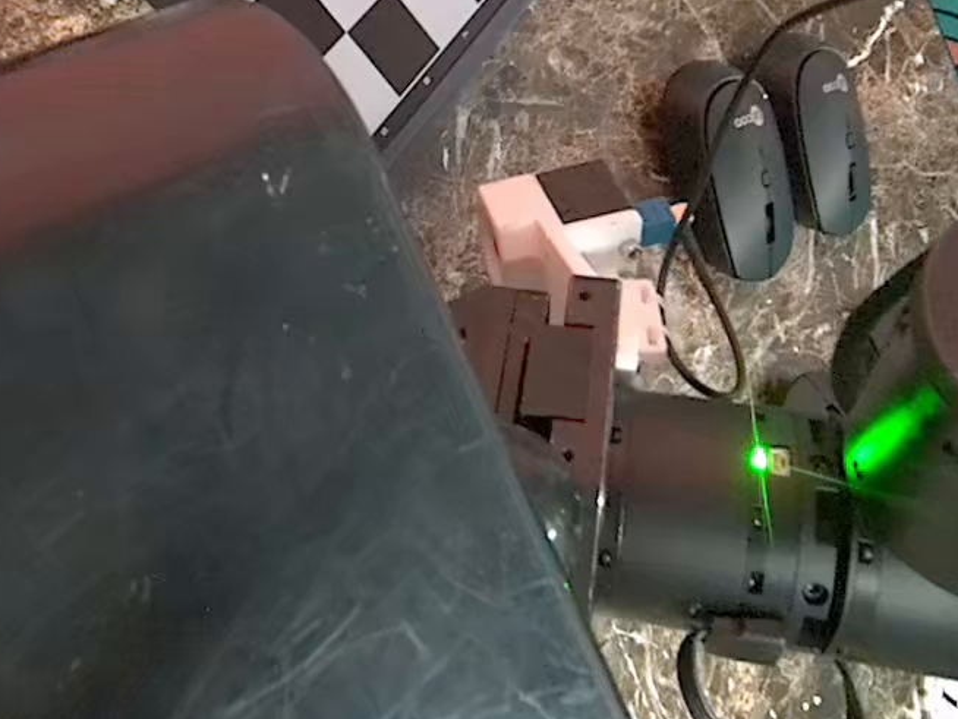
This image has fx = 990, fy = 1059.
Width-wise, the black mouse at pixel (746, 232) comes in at 5.3 cm.
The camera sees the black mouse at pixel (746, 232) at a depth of 43.4 cm.
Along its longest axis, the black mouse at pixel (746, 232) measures 9.5 cm.
